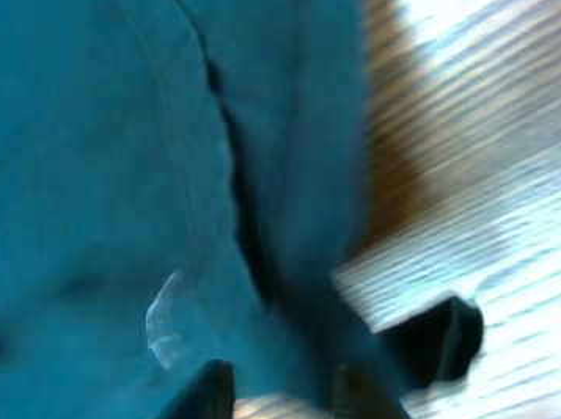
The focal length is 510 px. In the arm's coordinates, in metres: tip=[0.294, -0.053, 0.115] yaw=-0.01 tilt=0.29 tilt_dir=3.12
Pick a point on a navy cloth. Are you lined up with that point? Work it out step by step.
Navy cloth: pixel (74, 83)
Spot straight below the gripper: (372, 165)
Error right in the image: about -0.135 m
Error up in the image: about 0.025 m
Image right, in the arm's axes = (cos(yaw), sin(yaw)) = (cos(-0.01), sin(-0.01)) = (1.000, -0.010)
Image up, in the arm's axes = (-sin(yaw), cos(yaw)) = (0.010, 1.000)
Move = error right * image right + error up * image up = -0.135 * (1.000, -0.010) + 0.025 * (0.010, 1.000) = (-0.135, 0.026) m
Goal = tip + move = (0.294, -0.053) + (-0.135, 0.026) = (0.159, -0.027) m
Distance to move = sqrt((-0.135)^2 + 0.026^2) = 0.137 m
Lined up (within 0.02 m)? 0.137 >= 0.02, so no
